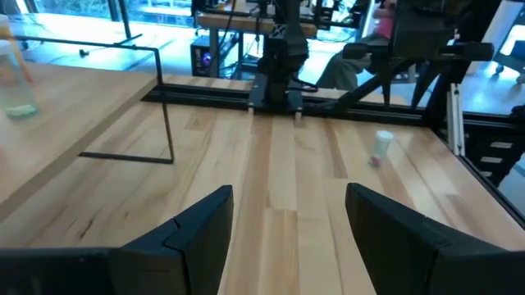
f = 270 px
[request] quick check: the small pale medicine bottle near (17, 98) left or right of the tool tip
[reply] left
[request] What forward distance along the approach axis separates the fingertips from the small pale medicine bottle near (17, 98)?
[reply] about 13.7 centimeters
